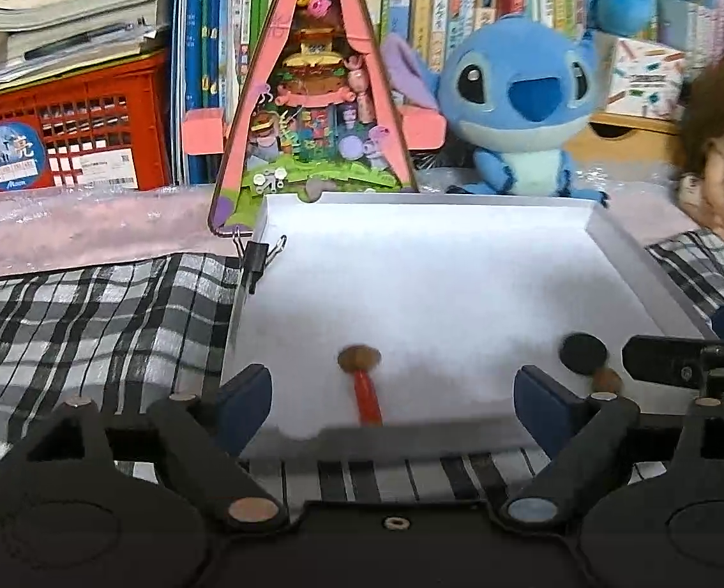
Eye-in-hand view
Q: Camera-to-spot at (511, 331) range?
A: 30.6 cm
Q: Camera-to-spot at (571, 10) range?
A: 46.2 cm
Q: Camera-to-spot at (314, 301) range?
A: 31.7 cm
Q: Camera-to-spot at (358, 321) range?
A: 30.6 cm
